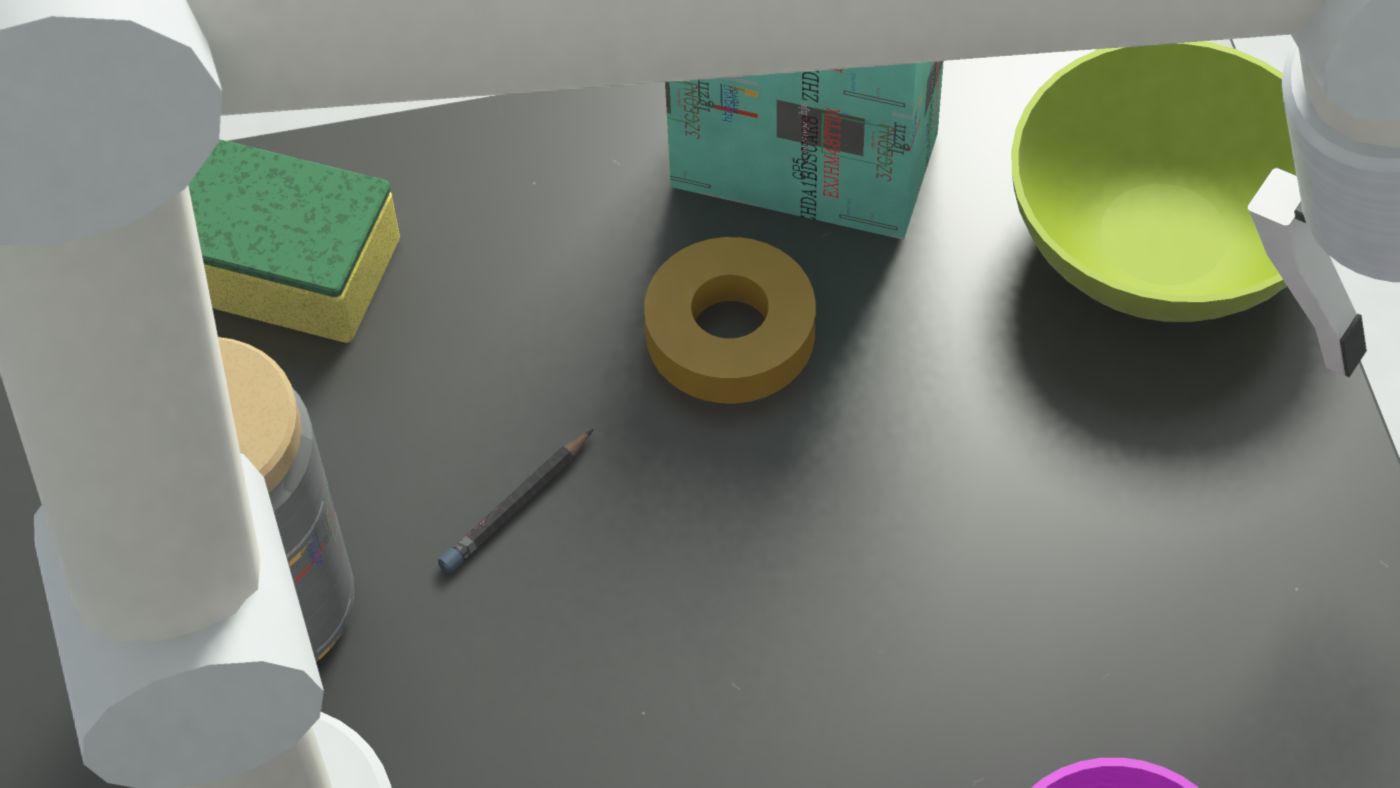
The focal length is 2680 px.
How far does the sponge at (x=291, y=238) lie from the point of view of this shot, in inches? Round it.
43 inches.
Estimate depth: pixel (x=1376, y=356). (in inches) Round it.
81 inches.
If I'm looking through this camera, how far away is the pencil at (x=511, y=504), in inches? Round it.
42 inches.
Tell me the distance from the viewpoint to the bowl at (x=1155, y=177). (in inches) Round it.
45 inches.
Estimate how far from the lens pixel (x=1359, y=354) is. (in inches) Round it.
39 inches.
